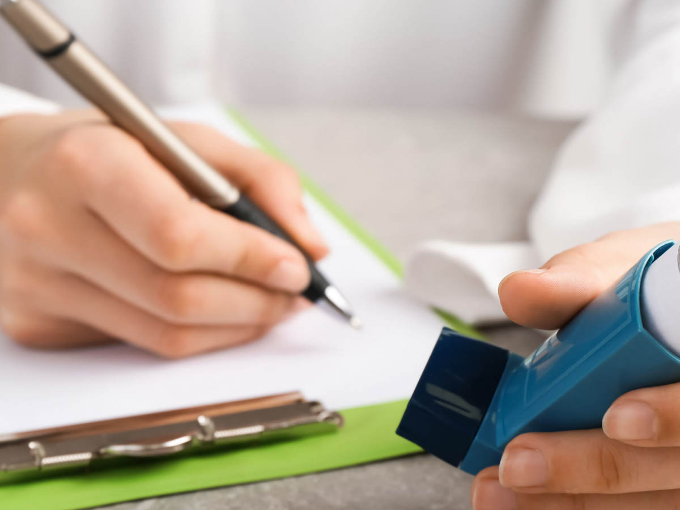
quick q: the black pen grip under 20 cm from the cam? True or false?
false
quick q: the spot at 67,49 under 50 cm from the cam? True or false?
true
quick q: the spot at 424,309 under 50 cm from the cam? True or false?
true
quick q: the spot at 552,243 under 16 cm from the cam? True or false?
false
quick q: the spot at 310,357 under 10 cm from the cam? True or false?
false
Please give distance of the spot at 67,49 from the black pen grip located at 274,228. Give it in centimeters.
6.9 cm
